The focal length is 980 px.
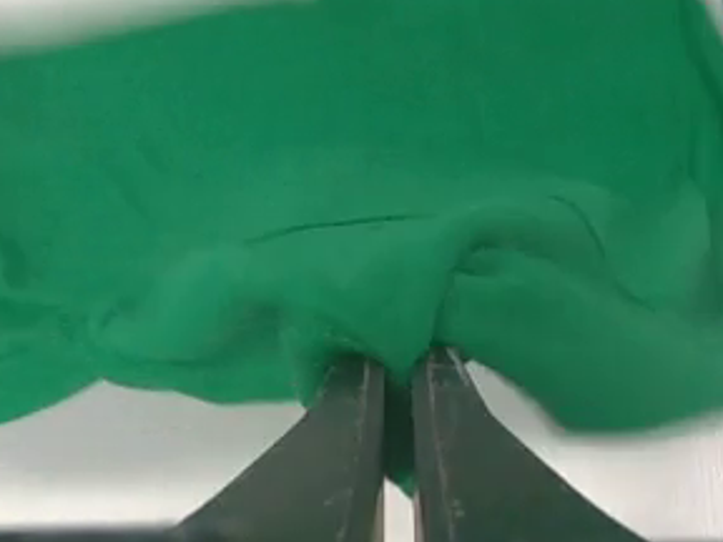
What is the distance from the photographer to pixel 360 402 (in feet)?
0.367

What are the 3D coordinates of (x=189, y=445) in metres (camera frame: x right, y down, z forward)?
(-0.092, 0.094, 0.540)

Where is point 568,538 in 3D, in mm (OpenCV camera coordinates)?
(17, 21, 77)

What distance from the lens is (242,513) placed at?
8.3cm

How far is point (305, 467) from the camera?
93mm

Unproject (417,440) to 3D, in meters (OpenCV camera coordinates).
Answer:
(0.006, 0.018, 0.103)

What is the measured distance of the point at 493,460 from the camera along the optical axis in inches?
3.70

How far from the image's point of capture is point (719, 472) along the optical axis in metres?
0.452

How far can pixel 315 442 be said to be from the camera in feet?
0.328

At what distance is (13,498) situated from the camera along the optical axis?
0.558m

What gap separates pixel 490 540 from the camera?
2.90 inches

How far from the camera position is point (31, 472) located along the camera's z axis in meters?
0.560
